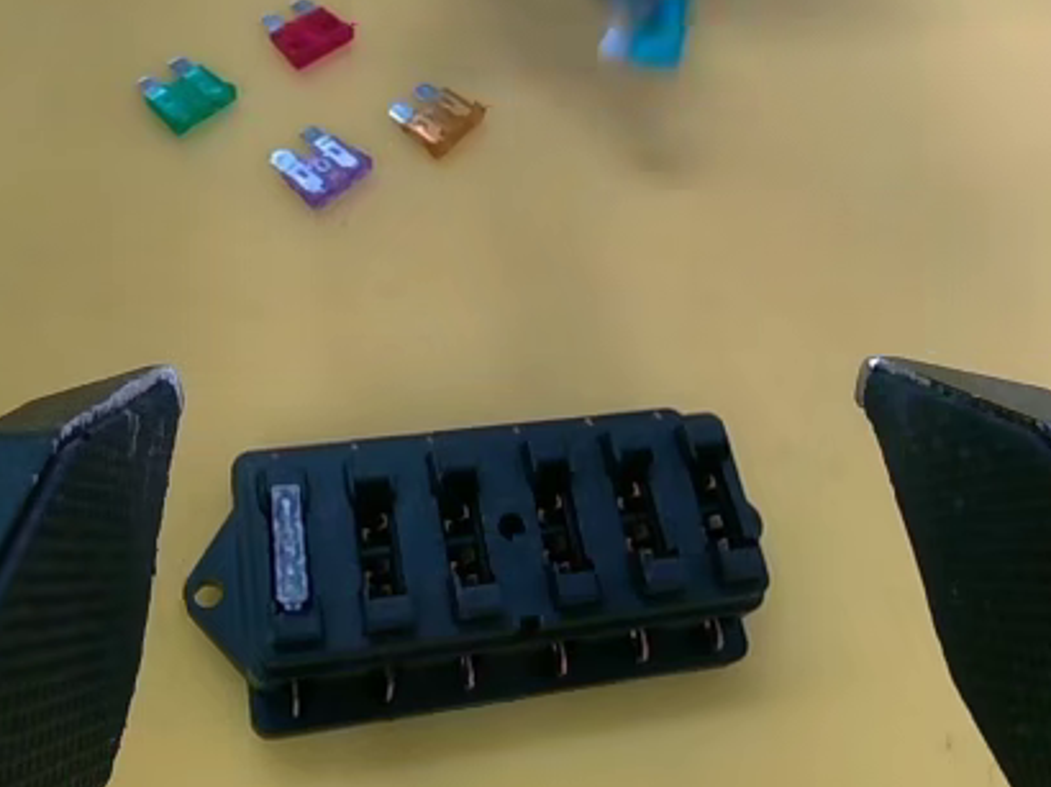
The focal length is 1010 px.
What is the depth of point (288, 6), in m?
0.260
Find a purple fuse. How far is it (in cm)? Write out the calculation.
Location: (334, 165)
Edges: (289, 187), (344, 144)
Apparent size = sqrt((344 - 289)^2 + (187 - 144)^2) = 70 px
True size: about 1.7 cm
Distance from the camera = focal length * true size / apparent size = 1010 * 1.7 / 70 = 24.5 cm
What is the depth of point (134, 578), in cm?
9.1
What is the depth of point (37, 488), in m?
0.070
